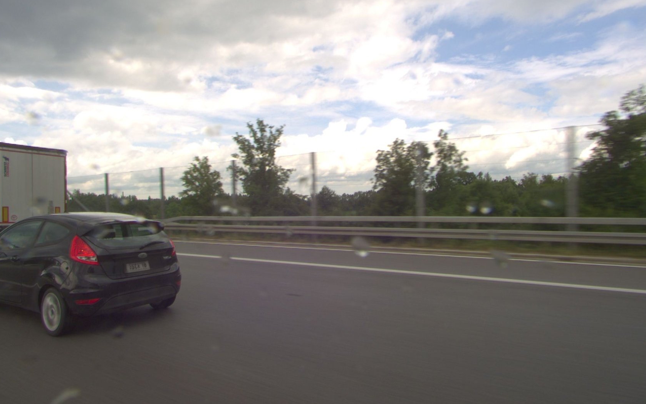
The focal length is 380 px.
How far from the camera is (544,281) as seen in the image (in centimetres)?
798

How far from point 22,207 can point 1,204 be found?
178cm

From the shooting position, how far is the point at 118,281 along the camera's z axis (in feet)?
12.2

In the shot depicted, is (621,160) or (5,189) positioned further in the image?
(621,160)

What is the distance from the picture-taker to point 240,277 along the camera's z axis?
8.33 meters

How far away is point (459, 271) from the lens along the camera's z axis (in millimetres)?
9048

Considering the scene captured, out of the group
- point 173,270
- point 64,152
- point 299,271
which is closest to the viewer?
point 173,270

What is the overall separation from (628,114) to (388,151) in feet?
80.5

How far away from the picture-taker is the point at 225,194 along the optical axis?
140ft

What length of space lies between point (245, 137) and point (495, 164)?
30371mm

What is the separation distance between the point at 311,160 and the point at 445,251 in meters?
7.58

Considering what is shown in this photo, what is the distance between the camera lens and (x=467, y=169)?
44403mm

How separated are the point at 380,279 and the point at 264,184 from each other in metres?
34.1

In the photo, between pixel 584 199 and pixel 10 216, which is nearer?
pixel 10 216

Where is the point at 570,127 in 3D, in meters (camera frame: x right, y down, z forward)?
(8.16, -2.35, 12.94)

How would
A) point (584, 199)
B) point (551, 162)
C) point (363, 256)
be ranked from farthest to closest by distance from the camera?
point (584, 199)
point (551, 162)
point (363, 256)

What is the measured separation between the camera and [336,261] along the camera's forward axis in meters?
10.8

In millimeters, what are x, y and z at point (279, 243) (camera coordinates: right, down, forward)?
(-1907, 1728, 16356)

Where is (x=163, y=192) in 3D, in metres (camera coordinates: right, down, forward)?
(-9.97, -0.60, 23.22)

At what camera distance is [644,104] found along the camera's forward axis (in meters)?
28.5

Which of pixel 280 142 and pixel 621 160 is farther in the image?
pixel 280 142

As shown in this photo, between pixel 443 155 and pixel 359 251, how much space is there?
34.5 metres

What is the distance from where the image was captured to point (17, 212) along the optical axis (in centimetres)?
1323
